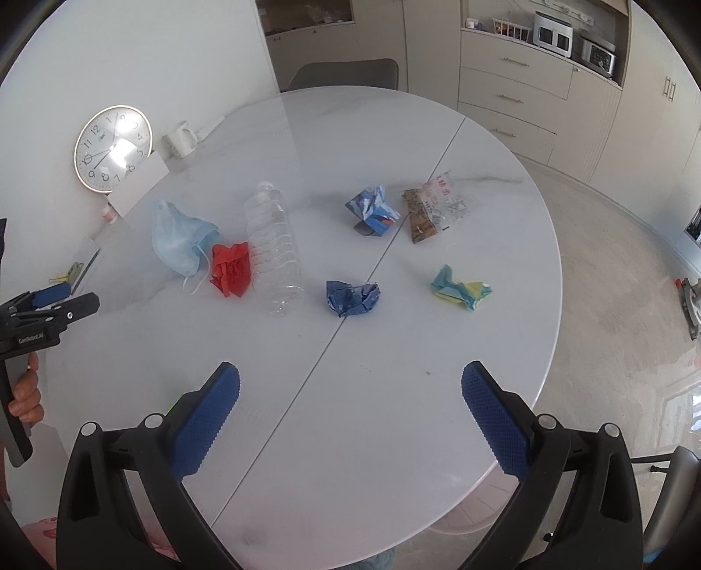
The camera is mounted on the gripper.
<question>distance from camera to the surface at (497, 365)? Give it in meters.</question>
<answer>Approximately 0.246 m.</answer>
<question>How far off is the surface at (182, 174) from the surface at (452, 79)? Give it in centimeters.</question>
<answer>Approximately 187.3 cm.</answer>
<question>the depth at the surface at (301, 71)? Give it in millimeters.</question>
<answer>Approximately 813 mm.</answer>
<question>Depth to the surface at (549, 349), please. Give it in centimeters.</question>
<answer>Approximately 24.2 cm.</answer>
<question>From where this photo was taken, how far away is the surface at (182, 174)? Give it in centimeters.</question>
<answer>Approximately 56.0 cm.</answer>
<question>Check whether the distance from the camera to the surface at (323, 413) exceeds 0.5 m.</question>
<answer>No.</answer>
